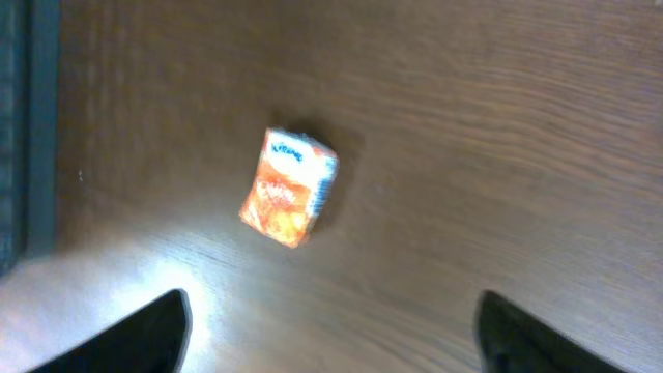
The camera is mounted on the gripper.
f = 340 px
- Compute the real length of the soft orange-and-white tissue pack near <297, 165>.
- Around 0.078 meters.
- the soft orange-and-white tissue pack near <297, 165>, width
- Around 0.054 meters.
